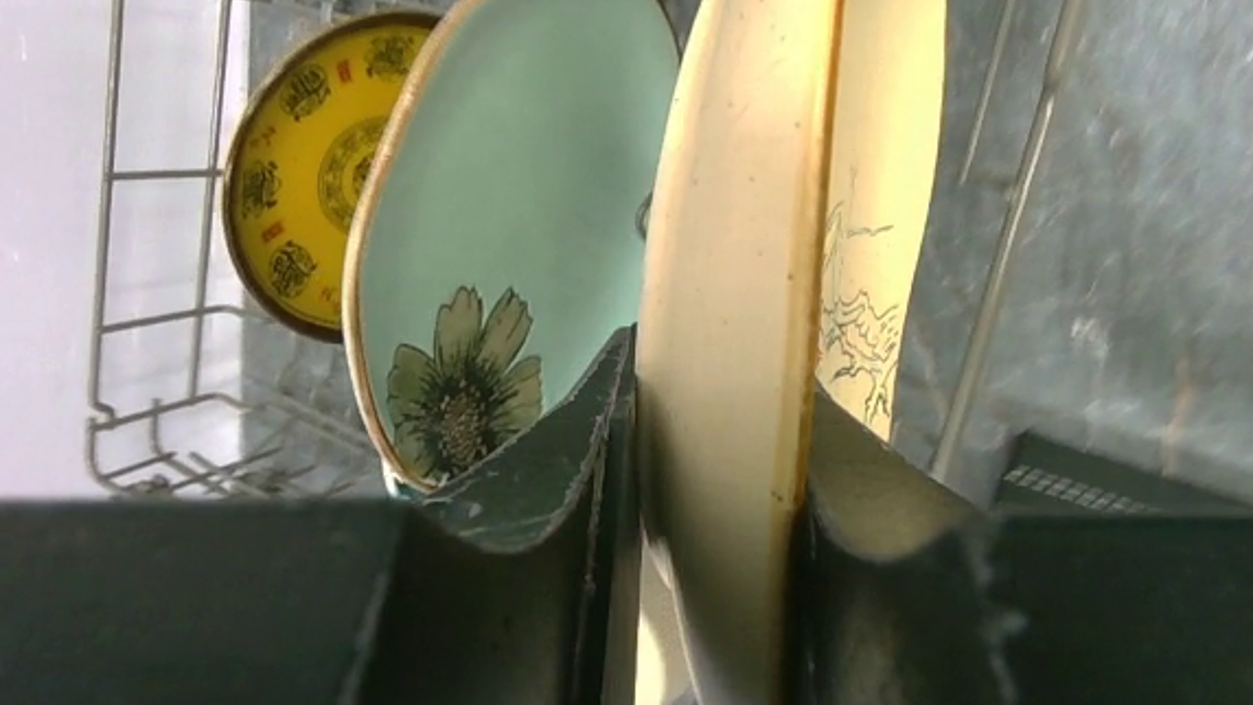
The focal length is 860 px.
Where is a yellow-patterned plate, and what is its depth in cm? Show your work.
Position in the image: (303, 145)
Endpoints: (265, 309), (353, 20)
Span in pixels = √((353 − 265)² + (309 − 20)²) = 302 px
Actual span ≈ 12.3 cm
Depth = focal length × actual span / span in pixels = 860 × 12.3 / 302 = 35.0 cm
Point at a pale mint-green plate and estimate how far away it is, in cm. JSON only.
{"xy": [493, 250], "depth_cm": 30.2}
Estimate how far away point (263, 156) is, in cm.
33.8
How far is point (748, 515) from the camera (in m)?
0.091
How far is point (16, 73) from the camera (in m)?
0.436
